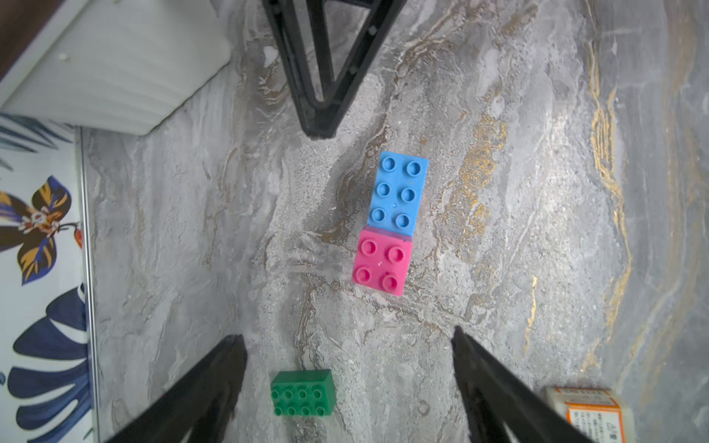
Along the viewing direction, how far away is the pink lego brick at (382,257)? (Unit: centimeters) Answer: The scene depth at the pink lego brick at (382,257) is 14.4 cm.
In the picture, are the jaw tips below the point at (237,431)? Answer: No.
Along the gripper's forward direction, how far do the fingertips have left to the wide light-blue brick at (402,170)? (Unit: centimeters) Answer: The forward offset of the wide light-blue brick at (402,170) from the gripper's fingertips along the gripper's axis is 8.8 cm.
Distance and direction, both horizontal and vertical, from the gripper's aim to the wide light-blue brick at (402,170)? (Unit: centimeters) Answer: In the plane perpendicular to the gripper's axis, the tool must move to align with the wide light-blue brick at (402,170) by 3.4 cm right and 3.8 cm up.
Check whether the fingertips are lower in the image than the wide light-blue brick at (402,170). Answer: Yes.
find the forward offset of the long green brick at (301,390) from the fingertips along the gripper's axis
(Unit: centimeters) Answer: The approach depth from the fingertips to the long green brick at (301,390) is about 8.3 cm.
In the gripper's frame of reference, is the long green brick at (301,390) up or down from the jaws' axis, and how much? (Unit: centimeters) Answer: For the arm to point straight at the long green brick at (301,390), its up/down shift in the gripper's frame is 17.6 cm down.
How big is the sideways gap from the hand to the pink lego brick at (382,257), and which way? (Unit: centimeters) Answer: The lateral shift required before the jaws line up with the pink lego brick at (382,257) is 1.9 cm right.
